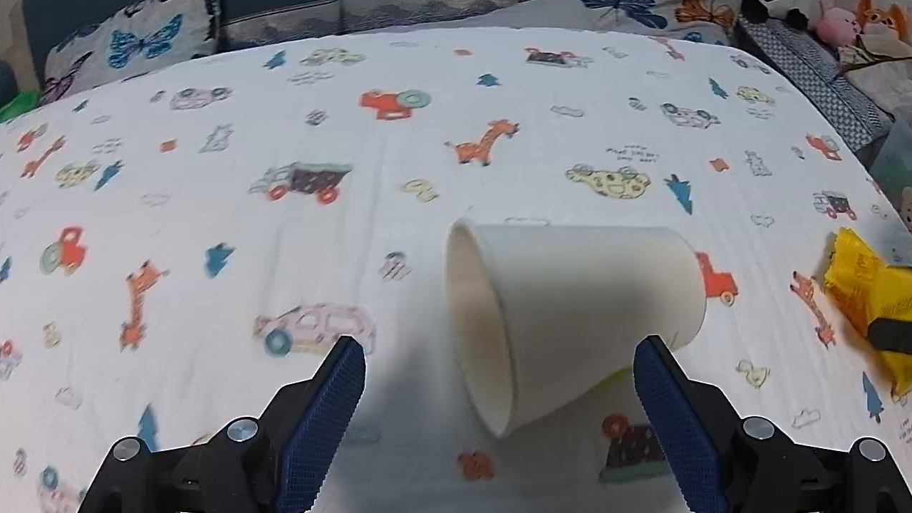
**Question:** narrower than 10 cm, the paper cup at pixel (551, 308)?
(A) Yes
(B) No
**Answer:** A

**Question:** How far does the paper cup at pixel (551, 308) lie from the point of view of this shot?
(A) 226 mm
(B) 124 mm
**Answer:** B

